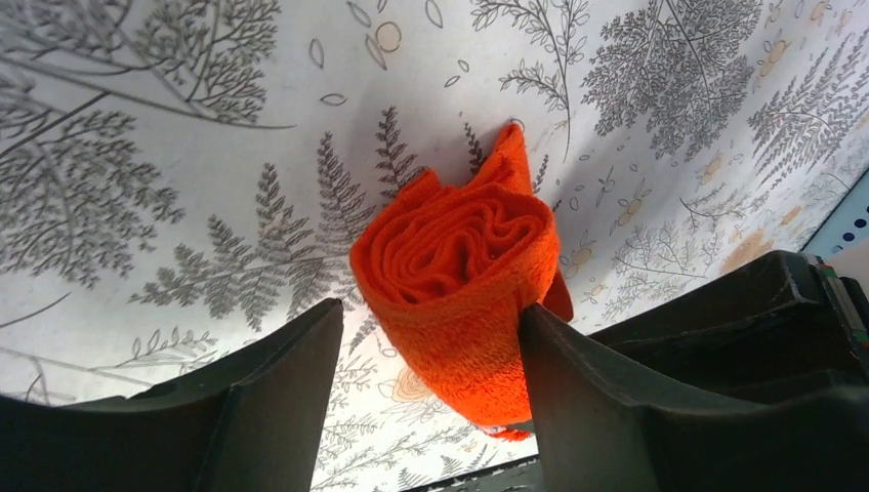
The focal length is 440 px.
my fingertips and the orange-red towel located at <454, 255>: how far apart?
Close to 2.4 cm.
